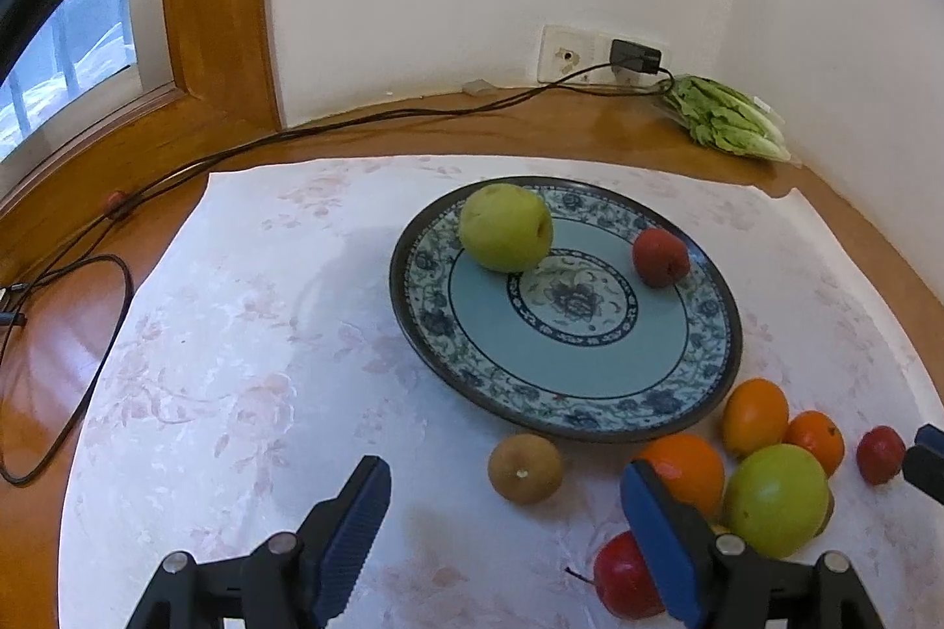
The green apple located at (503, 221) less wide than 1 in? No.
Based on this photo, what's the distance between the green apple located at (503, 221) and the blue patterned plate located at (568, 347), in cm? 6.2 cm.
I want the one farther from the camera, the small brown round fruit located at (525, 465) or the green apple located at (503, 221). The green apple.
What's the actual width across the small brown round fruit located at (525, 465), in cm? 2.4 cm.
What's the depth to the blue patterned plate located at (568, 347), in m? 0.174 m.
